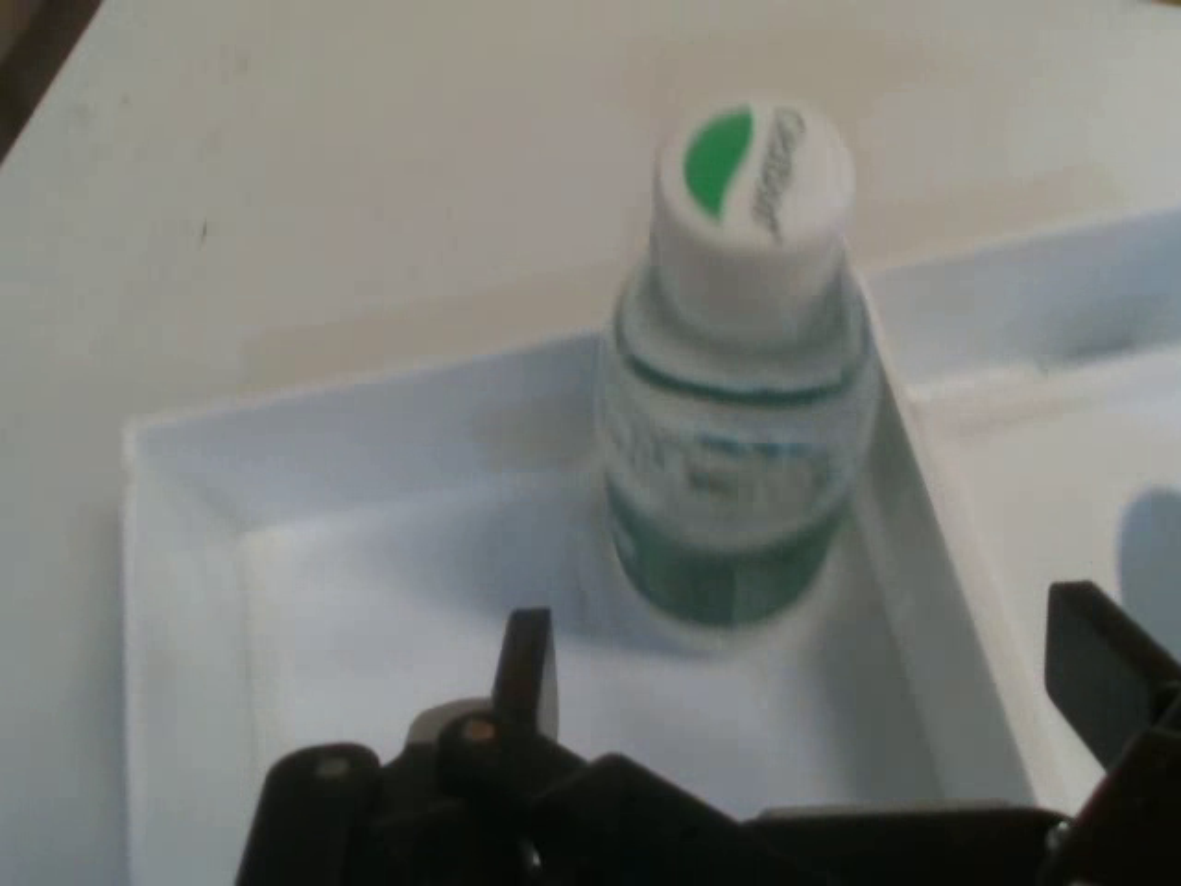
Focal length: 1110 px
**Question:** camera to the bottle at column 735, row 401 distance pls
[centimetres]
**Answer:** 23.7 cm.

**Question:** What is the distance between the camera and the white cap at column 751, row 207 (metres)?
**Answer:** 0.200 m.

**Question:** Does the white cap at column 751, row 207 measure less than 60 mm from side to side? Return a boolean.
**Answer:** True

